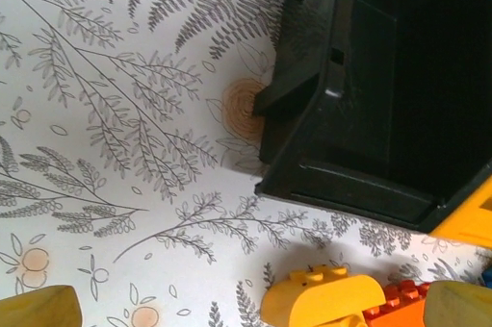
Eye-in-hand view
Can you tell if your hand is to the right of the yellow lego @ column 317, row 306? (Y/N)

N

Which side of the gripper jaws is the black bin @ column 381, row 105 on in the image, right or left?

right

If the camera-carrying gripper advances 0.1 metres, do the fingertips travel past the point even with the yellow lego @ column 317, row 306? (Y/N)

Y

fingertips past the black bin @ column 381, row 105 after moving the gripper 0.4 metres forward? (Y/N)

Y

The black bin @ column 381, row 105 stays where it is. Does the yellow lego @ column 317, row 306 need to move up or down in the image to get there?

up

